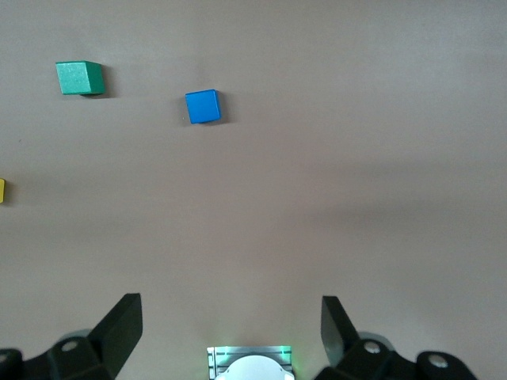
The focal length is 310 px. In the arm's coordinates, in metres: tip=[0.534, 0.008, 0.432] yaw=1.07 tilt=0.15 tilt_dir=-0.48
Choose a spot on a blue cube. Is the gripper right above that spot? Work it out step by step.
Blue cube: at (203, 104)
Going straight down, the gripper lands at: (246, 162)
Gap right in the picture ≈ -0.068 m
Gap up in the picture ≈ 0.106 m
Picture right, in the arm's axes = (cos(yaw), sin(yaw)) = (cos(1.07), sin(1.07)) = (0.480, 0.877)
Picture up, in the arm's axes = (-sin(yaw), cos(yaw)) = (-0.877, 0.480)
Move = gap right × picture right + gap up × picture up = -0.068 × (0.480, 0.877) + 0.106 × (-0.877, 0.480) = (-0.126, -0.009) m
New position = tip + move = (0.534, 0.008) + (-0.126, -0.009) = (0.408, -0.001) m
Distance to move = √((-0.126)² + (-0.009)²) = 0.126 m
Lined up (within 0.02 m)? 0.126 ≥ 0.02, so no
